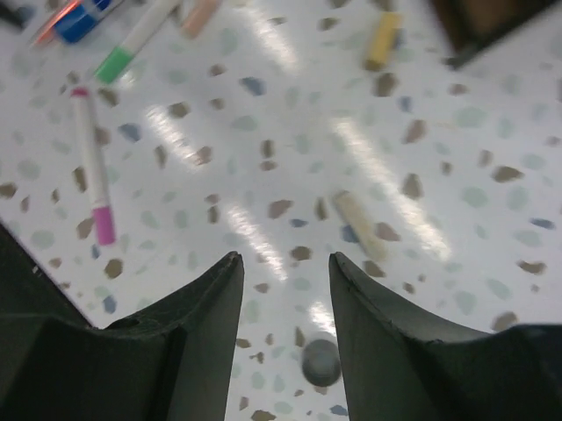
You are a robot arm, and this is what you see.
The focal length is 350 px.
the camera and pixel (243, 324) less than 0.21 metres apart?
nope
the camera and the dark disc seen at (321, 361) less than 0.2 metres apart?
nope
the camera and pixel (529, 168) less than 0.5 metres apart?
yep
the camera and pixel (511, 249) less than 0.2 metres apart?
nope
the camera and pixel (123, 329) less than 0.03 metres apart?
nope
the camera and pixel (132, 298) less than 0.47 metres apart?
yep
